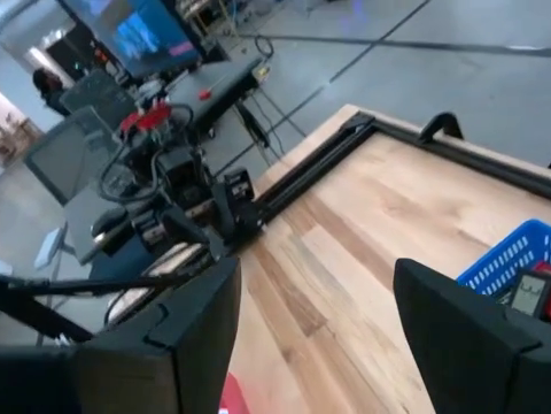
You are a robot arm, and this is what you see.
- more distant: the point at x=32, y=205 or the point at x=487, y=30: the point at x=32, y=205
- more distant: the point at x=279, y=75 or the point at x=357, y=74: the point at x=279, y=75
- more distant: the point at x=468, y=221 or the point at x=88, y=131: the point at x=88, y=131
